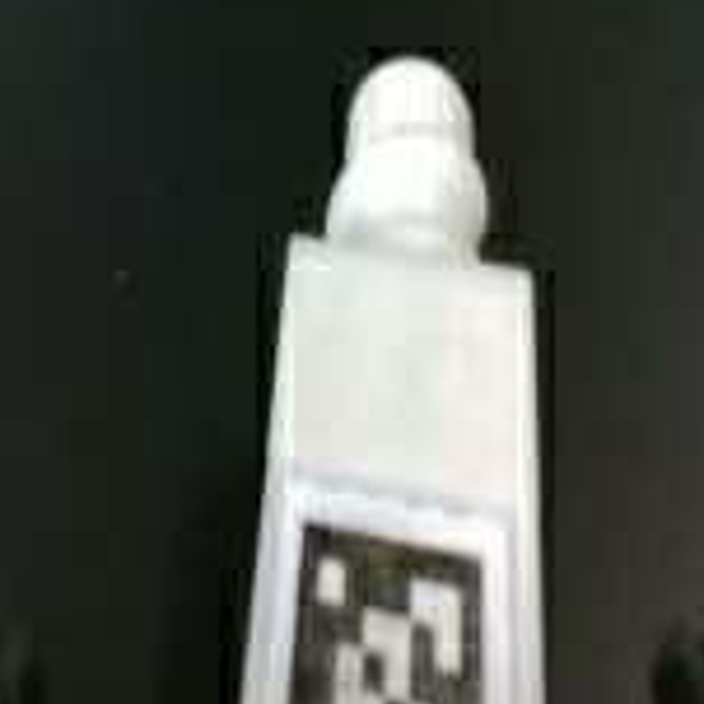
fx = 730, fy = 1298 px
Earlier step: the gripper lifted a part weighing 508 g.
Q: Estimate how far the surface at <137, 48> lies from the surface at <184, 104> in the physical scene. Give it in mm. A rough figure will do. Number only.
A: 14
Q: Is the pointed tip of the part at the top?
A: No, the tip is rounded.
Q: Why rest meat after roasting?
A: So it keeps its juices.
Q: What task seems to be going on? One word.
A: Assembly
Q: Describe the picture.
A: A white part with a rounded, narrower end and a black-and-white square marker lies against a dark background.
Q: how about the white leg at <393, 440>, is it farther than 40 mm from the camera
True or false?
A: True
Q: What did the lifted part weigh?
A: 508 g
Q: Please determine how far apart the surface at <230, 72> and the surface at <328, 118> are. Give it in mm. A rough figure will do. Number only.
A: 21
